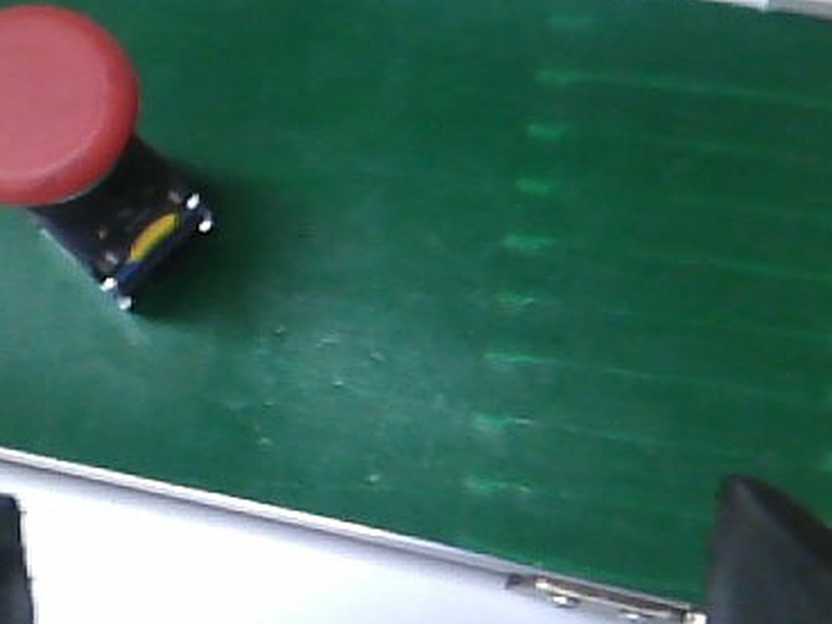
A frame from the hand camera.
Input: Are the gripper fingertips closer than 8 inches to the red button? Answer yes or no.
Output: yes
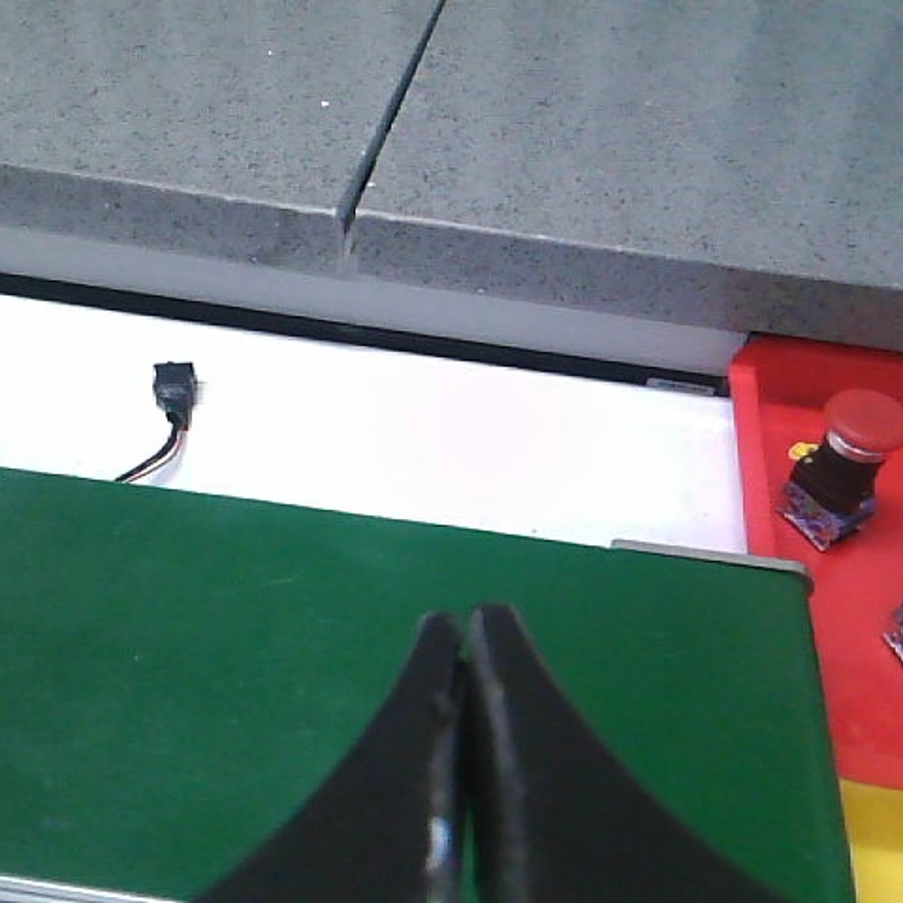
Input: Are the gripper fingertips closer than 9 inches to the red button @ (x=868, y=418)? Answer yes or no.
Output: no
